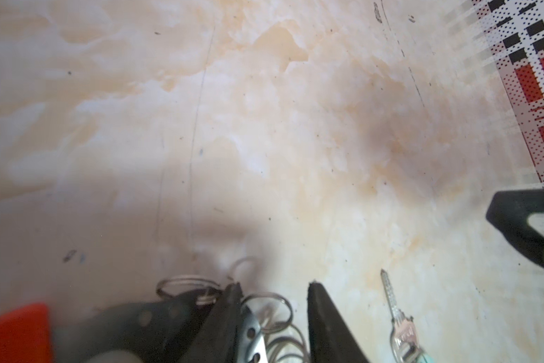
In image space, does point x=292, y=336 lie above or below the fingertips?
below
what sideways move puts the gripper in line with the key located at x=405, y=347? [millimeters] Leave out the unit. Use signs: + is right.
85
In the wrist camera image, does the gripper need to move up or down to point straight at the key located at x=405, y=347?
down
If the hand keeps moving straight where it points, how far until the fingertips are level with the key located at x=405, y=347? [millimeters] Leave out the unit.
23
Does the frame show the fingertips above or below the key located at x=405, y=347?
above
